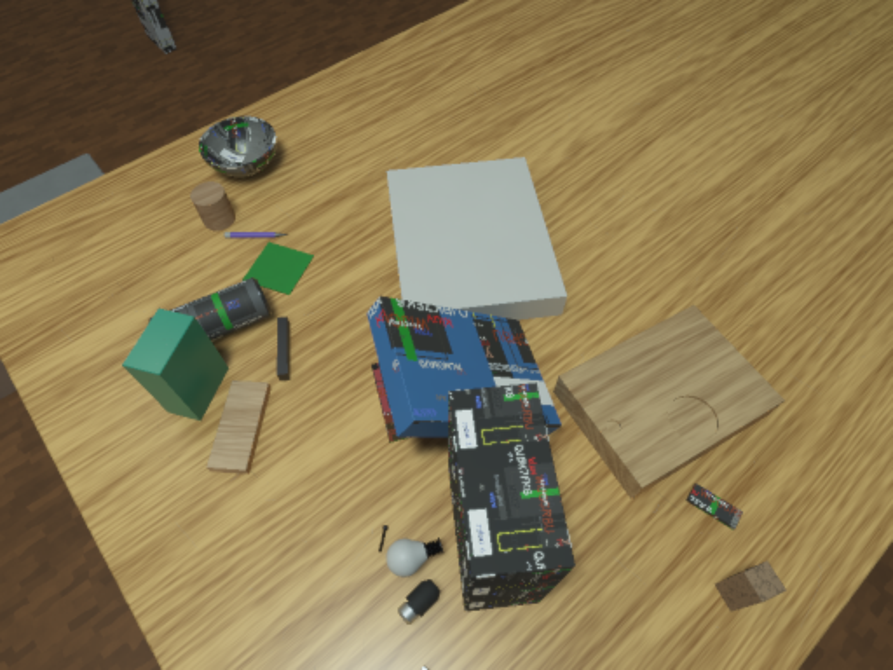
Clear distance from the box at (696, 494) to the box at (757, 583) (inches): 1.7
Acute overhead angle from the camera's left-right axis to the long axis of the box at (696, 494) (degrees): 36
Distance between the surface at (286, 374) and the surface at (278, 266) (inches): 6.9
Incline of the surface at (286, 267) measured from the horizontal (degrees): 0
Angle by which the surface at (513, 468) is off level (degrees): 0
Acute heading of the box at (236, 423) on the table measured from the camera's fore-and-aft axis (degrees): 4
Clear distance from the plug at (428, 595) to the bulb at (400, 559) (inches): 0.4
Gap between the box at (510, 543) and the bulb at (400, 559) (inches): 0.6
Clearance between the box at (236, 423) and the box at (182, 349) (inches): 0.7
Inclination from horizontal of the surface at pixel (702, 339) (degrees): 0
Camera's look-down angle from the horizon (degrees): 58
